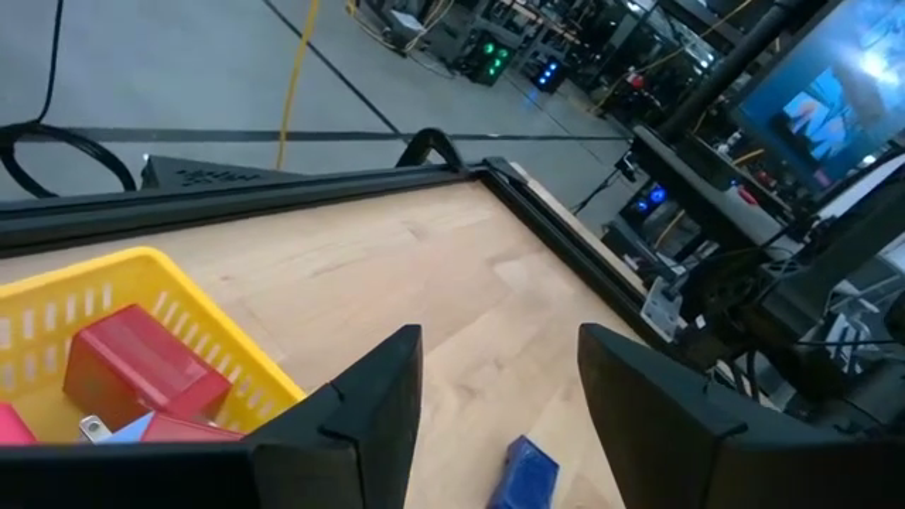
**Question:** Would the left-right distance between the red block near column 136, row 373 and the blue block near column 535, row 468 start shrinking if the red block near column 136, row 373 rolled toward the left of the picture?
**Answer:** no

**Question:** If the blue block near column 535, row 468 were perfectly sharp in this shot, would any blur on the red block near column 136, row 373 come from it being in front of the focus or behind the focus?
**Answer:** in front of the focus

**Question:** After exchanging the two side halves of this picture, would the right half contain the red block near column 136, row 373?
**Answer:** yes

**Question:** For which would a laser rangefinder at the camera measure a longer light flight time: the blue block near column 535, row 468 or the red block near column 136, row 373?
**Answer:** the blue block

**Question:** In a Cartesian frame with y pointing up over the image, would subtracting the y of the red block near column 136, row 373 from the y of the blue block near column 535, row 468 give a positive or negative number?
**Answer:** negative

